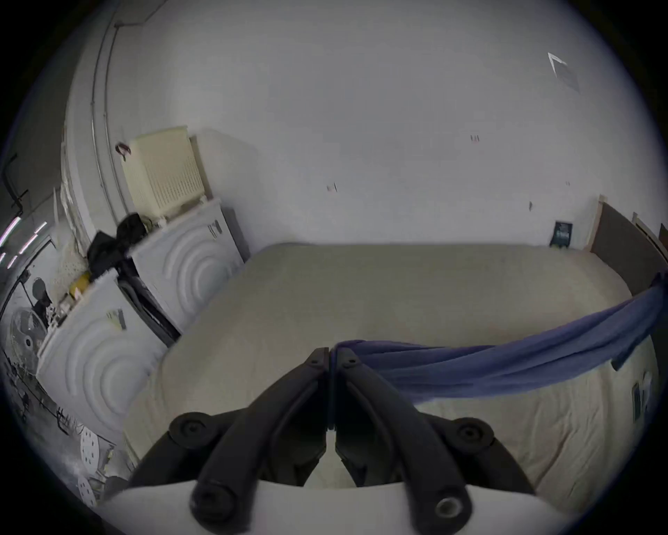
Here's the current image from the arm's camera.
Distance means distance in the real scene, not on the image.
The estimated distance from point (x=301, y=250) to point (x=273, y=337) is 51.2 centimeters.
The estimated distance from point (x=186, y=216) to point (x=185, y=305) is 39.8 centimeters.
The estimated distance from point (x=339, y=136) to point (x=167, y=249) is 85.5 centimeters.
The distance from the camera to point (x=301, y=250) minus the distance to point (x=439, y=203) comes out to 19.2 centimeters.
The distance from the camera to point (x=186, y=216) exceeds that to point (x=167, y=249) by 9.5 centimeters.
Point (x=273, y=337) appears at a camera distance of 51.6 centimeters.
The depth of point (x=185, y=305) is 69.7 centimeters.
